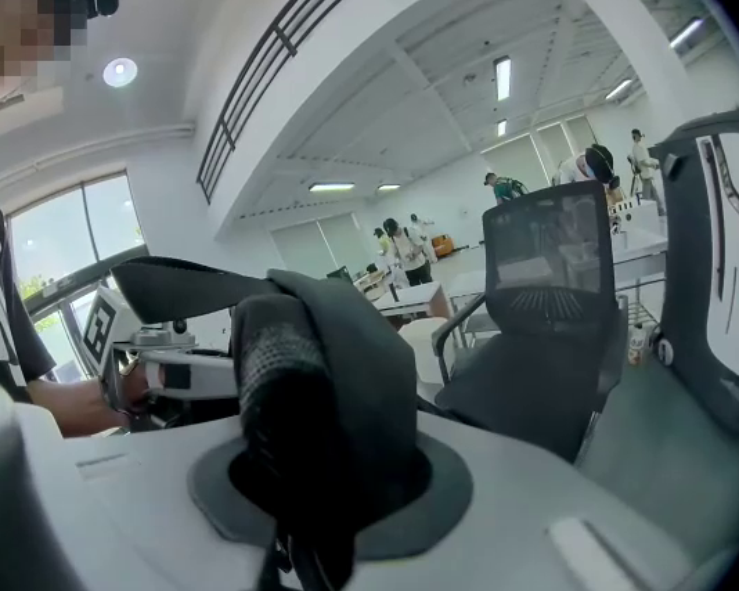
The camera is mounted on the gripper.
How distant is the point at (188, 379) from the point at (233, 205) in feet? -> 11
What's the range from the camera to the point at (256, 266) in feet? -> 13
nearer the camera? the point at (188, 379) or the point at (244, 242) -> point at (188, 379)
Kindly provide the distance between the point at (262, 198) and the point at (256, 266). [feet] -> 5
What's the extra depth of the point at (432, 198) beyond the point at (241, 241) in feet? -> 8
